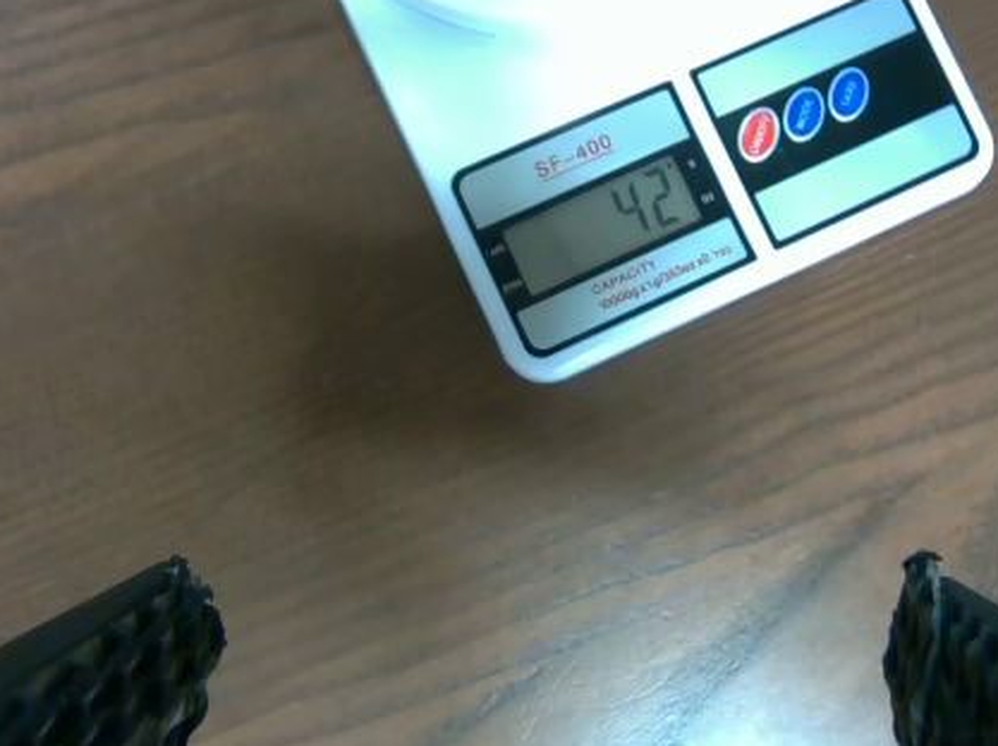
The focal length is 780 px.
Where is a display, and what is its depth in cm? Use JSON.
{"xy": [630, 211], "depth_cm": 21.2}
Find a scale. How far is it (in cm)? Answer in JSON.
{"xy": [673, 82], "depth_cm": 21.6}
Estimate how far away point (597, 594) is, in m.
0.210
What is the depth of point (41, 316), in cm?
22.5
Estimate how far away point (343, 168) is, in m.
0.233
